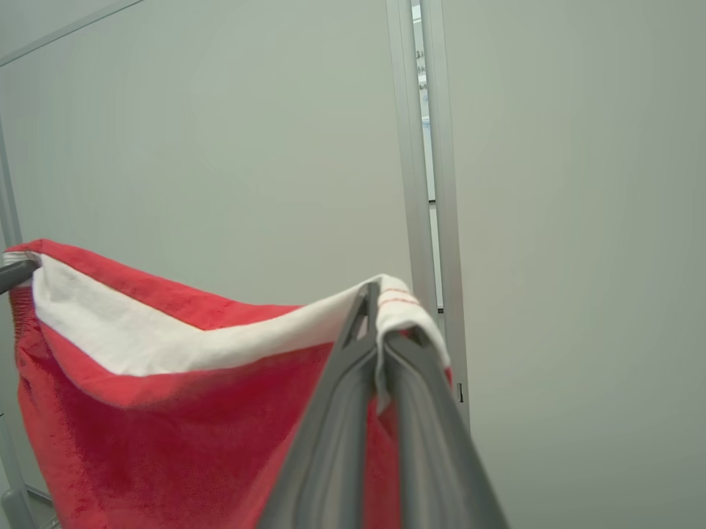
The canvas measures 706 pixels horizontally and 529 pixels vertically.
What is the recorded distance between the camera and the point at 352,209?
2.015ft

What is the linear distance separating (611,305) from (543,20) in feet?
1.380

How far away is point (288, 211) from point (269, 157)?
0.334 ft

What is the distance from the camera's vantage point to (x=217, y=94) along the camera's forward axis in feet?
2.172

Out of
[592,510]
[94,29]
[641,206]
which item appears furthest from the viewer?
[94,29]

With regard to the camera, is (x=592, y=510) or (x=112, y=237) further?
(x=112, y=237)

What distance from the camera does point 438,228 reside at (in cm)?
57.9

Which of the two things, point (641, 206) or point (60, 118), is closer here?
point (641, 206)

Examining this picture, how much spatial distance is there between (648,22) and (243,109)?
2.048 feet

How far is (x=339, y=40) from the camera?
0.575 metres

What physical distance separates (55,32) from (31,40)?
0.266 feet

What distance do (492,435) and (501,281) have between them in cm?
26.2

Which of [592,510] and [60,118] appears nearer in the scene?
[592,510]

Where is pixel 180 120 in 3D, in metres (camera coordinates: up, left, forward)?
(0.276, 0.328, 0.696)

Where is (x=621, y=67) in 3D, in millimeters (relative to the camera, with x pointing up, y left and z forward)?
(270, -367, 466)

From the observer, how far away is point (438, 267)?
59.1cm

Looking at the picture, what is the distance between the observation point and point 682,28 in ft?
1.424

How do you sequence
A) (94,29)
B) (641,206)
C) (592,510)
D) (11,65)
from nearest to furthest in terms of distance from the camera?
(641,206) → (592,510) → (94,29) → (11,65)

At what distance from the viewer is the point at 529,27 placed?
0.496m

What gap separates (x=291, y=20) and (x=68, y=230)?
691 millimetres

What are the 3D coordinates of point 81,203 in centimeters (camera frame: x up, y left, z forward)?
(13.7, 60.7, 81.9)

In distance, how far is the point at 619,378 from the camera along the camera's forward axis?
516 mm

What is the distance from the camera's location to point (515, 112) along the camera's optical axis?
520 millimetres
